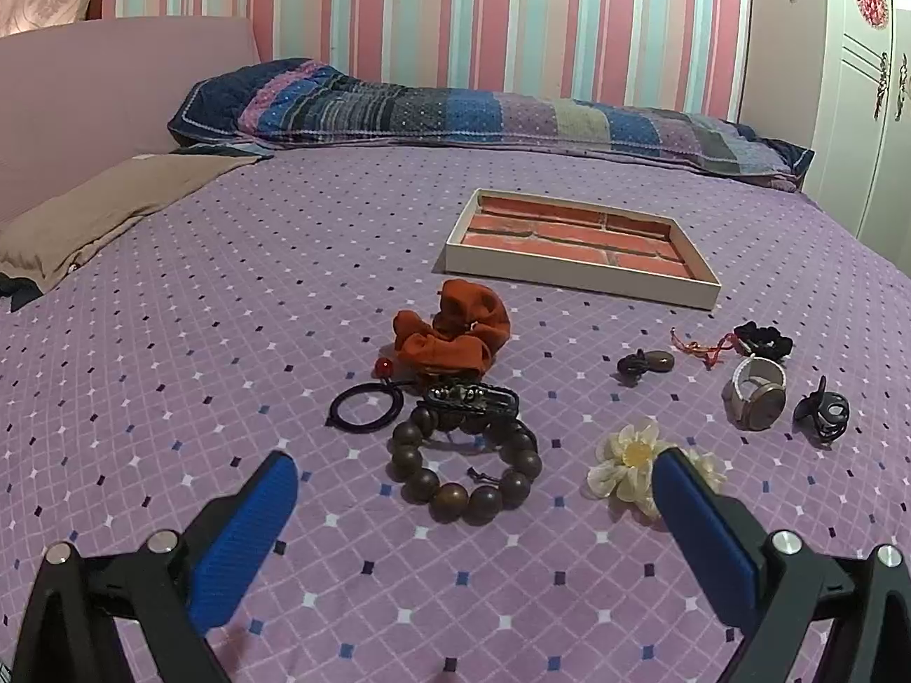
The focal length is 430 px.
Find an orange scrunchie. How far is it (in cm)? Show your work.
Location: (469, 330)
Edge pixels: (393, 326), (509, 328)
Size in pixels = √((509 - 393)² + (328 - 326)²) = 116 px
Real size ≈ 9.4 cm
Depth = focal length × real size / size in pixels = 430 × 9.4 / 116 = 34.8 cm
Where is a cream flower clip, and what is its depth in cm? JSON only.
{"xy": [628, 454], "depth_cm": 25.4}
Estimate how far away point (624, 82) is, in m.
1.583
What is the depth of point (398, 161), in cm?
99.3
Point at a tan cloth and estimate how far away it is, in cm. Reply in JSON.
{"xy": [141, 185], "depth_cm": 72.8}
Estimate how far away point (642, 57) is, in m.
1.510
